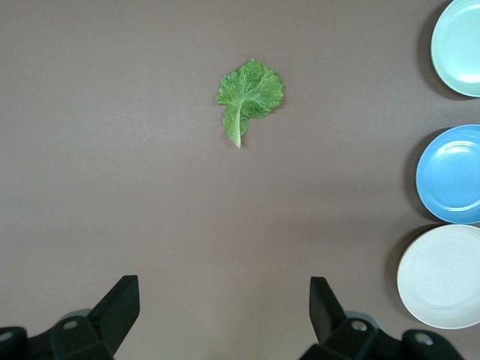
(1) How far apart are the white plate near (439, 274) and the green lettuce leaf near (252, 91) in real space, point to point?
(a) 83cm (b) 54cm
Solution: (b) 54cm
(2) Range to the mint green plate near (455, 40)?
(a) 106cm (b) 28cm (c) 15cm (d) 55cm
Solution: (d) 55cm
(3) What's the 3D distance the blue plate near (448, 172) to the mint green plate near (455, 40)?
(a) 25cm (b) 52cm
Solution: (a) 25cm
